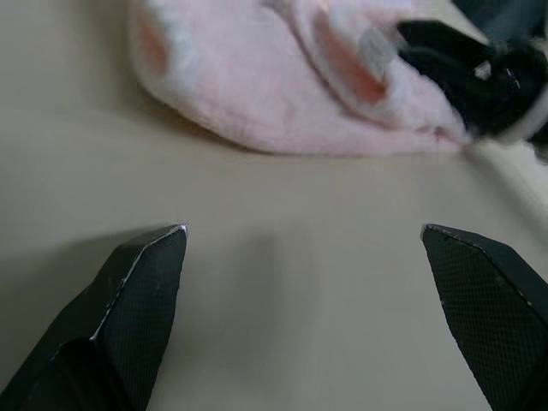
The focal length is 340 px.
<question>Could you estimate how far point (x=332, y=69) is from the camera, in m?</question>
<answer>About 0.170 meters.</answer>
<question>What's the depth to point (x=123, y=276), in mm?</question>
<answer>That's 67 millimeters.</answer>
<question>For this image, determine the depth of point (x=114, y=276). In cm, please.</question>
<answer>I'd estimate 6.7 centimeters.</answer>
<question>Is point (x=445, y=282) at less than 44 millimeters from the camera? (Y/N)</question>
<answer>N</answer>
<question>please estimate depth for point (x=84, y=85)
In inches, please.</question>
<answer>Approximately 4.2 inches.</answer>
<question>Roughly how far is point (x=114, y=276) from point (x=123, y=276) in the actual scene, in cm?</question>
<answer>It's about 0.2 centimeters.</answer>
